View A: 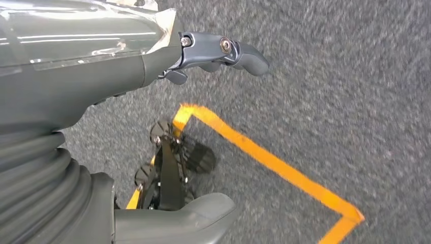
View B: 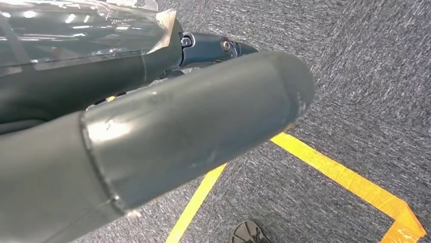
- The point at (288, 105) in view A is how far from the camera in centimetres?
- Maybe 44.7 centimetres.
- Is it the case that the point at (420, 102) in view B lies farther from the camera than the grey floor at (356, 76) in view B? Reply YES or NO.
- NO
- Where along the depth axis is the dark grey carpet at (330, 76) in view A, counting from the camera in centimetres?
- That's 42.1 centimetres.
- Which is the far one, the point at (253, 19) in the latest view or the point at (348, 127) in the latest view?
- The point at (253, 19) in the latest view lies farther out.
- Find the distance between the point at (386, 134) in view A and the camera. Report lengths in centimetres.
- About 42.7 centimetres.
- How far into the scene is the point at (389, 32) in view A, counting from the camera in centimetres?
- Approximately 39.0 centimetres.
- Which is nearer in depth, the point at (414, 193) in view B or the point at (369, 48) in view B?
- The point at (414, 193) in view B is nearer.
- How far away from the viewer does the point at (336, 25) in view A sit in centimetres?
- I'd estimate 40.1 centimetres.
